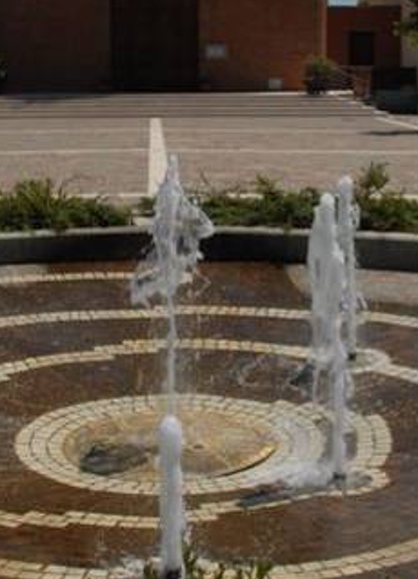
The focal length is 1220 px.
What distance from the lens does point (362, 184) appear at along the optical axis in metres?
15.4

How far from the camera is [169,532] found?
5.85 metres

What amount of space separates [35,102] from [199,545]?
39278 mm

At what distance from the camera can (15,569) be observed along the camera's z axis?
599 cm

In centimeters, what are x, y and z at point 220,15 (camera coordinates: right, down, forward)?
(48, -1109, 4892)

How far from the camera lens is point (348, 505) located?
6978mm

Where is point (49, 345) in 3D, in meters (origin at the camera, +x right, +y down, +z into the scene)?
(-1.34, 0.47, 10.28)

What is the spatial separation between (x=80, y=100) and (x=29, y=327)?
3395 centimetres

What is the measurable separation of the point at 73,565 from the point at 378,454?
2.51 metres

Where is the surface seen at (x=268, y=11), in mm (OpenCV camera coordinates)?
(2394, -11239, 48988)

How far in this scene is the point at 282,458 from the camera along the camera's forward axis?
772 cm

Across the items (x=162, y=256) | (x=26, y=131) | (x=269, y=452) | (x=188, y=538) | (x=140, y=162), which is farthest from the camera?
(x=26, y=131)

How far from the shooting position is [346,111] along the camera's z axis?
4200cm

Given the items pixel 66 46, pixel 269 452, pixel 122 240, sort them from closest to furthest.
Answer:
pixel 269 452, pixel 122 240, pixel 66 46

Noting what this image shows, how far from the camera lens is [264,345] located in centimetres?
1046

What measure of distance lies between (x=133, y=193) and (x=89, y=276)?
640cm

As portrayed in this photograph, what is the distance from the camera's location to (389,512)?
6870 millimetres

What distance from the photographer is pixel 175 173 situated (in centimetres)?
1015

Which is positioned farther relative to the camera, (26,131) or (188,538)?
(26,131)

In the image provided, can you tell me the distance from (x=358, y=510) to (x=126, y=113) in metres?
34.8

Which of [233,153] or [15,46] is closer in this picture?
[233,153]

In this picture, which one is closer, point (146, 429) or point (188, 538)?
point (188, 538)

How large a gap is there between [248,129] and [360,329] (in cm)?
2426
